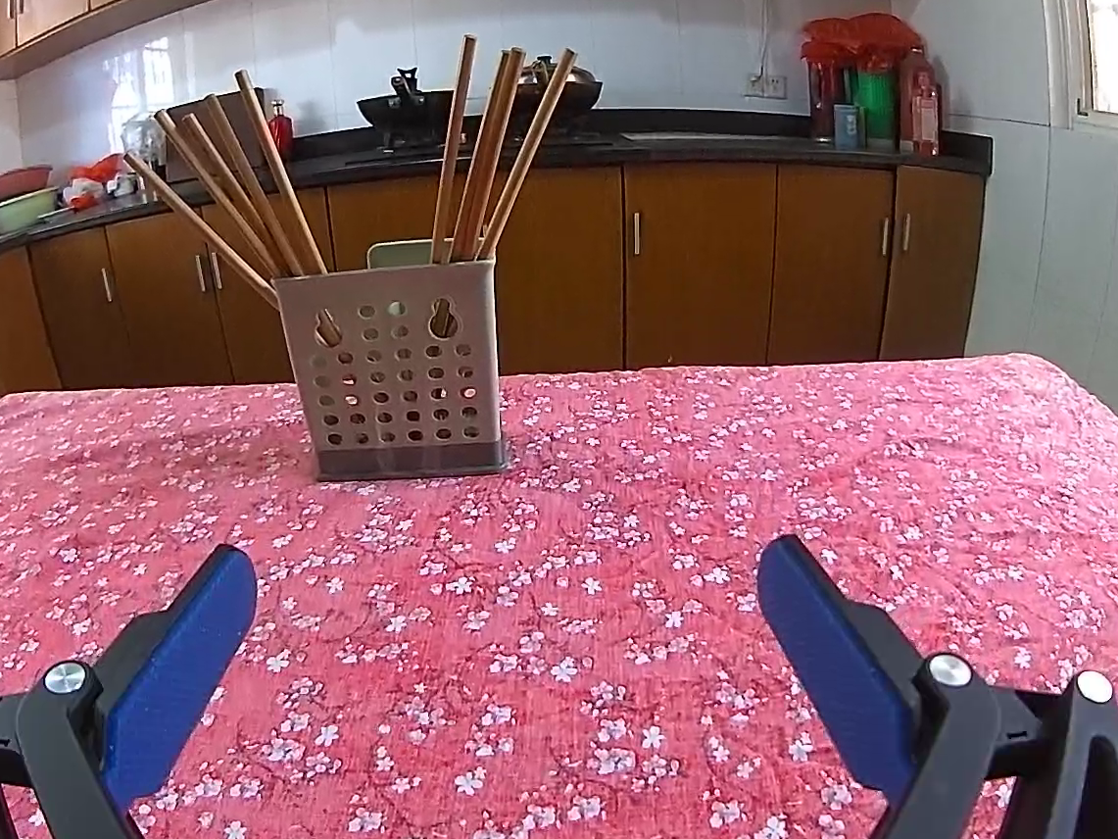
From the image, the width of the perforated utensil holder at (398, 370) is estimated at 5 inches.
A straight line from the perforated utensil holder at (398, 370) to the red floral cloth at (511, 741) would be 9 inches long.
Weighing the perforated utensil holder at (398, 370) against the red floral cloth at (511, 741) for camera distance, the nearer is the red floral cloth.
